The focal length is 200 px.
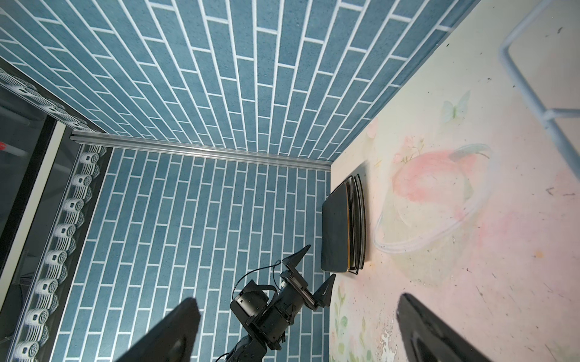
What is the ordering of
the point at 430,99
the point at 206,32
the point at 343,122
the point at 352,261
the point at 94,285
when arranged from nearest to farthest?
the point at 430,99 → the point at 206,32 → the point at 352,261 → the point at 343,122 → the point at 94,285

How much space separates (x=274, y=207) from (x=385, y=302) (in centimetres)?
49.6

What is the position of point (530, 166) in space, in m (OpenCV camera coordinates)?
(0.232, -0.022, 0.201)

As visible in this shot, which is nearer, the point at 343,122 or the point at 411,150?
the point at 411,150

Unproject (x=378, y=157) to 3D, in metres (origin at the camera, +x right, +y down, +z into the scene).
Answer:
(0.195, -0.070, 0.479)

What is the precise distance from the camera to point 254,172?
2.706ft

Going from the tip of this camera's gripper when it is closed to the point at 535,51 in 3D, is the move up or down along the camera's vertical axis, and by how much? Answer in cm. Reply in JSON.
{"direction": "up", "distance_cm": 18.2}

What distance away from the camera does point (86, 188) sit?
71.7 cm

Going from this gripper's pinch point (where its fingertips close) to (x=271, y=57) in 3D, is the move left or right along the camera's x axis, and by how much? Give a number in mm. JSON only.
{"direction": "left", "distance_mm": 44}

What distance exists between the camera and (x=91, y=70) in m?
0.456

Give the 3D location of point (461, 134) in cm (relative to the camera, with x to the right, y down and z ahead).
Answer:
(22.5, -7.1, 27.7)

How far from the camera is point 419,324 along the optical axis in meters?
0.076

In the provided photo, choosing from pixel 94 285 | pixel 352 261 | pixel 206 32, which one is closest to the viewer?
pixel 206 32

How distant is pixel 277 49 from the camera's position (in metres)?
0.385

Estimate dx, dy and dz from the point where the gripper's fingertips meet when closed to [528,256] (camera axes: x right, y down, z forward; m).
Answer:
(0.226, 0.009, 0.102)

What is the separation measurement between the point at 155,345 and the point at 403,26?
0.455 m

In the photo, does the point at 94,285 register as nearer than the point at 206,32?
No

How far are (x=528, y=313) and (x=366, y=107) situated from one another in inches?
17.83

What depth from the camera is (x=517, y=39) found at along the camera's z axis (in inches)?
8.73

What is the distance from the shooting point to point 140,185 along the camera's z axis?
0.746 meters

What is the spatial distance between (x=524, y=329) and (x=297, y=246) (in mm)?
631

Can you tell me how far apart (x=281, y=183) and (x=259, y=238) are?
0.711 ft

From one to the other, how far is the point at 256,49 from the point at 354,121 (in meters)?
0.320

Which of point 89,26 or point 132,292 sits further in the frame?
point 132,292

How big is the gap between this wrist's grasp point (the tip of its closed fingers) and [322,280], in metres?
0.732

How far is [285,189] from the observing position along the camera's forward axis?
2.718 feet

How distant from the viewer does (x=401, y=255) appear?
0.373 m
